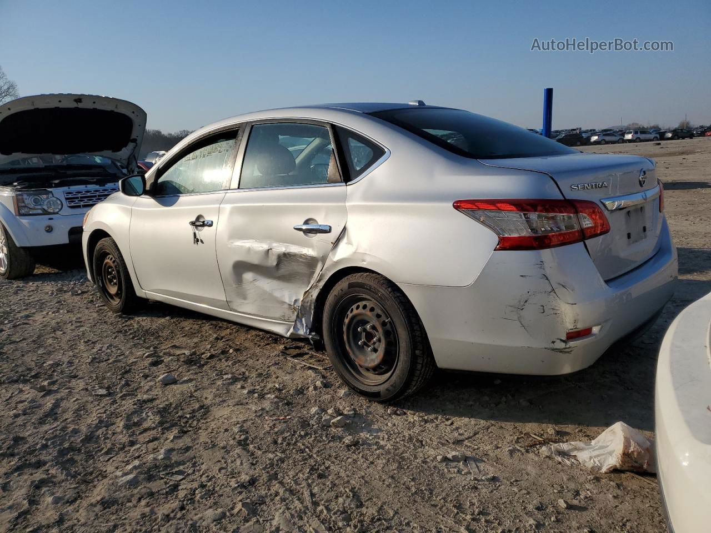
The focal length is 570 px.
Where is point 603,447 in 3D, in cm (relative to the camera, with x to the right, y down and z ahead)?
(108, 79, 248)

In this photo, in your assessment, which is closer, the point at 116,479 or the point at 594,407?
the point at 116,479

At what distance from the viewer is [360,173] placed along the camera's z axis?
121 inches

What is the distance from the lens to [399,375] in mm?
2916

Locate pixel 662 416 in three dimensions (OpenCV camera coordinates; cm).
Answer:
(86, 42, 161)

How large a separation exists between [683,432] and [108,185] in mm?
6895

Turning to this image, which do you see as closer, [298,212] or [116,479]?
[116,479]

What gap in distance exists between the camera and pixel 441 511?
220 centimetres

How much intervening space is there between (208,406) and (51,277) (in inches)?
183

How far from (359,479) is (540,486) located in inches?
29.4

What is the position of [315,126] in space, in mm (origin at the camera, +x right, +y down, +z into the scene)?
(-241, -839, 3408)

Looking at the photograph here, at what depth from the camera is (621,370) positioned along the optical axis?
3373 millimetres

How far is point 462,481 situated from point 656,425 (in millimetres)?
936

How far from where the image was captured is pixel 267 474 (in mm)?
2482

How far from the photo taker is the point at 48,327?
480 cm

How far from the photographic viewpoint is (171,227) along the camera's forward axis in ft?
13.6

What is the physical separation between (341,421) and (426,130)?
1.62 meters

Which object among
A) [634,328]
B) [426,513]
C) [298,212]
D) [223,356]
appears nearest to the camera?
[426,513]

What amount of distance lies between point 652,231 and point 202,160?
2.95 meters

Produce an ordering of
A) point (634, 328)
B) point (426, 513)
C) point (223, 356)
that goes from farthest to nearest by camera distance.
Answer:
point (223, 356) > point (634, 328) > point (426, 513)

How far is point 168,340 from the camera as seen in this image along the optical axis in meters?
4.33

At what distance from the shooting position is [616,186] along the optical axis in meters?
2.70
